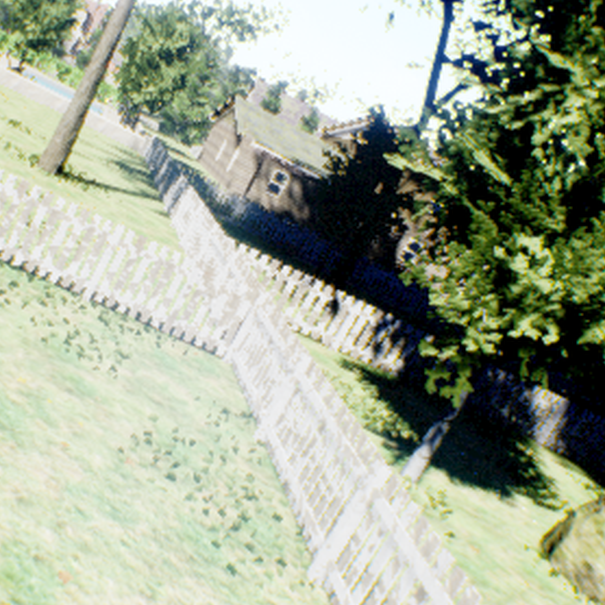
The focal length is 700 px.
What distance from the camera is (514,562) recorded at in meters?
10.1

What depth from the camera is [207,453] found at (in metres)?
7.91

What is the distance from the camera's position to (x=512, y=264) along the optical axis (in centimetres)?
943

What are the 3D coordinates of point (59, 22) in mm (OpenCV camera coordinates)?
(-13114, -15079, 34836)

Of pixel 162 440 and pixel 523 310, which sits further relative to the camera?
pixel 523 310

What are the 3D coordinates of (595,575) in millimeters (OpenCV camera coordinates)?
(3725, 3575, 10362)

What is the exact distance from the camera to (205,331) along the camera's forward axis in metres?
11.0

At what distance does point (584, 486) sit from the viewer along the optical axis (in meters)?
17.0

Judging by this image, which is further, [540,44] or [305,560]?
[540,44]

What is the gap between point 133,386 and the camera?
8438 mm

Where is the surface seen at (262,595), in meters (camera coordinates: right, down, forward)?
(-0.40, 2.44, 6.06)

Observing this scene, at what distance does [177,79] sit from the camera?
123ft

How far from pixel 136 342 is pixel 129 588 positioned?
509cm

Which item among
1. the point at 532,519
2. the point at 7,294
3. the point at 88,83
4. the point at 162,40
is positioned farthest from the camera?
the point at 162,40

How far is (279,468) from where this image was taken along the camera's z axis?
8.31 m

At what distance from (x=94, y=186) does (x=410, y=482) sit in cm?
1323

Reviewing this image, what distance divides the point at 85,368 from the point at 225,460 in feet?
6.47

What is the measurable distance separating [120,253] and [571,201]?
20.7 feet

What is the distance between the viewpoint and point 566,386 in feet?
118

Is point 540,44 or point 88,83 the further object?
point 88,83

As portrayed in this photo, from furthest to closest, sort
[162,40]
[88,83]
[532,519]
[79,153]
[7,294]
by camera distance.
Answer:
[162,40], [79,153], [88,83], [532,519], [7,294]

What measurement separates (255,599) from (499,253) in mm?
5525

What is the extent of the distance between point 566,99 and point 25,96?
31.4 m
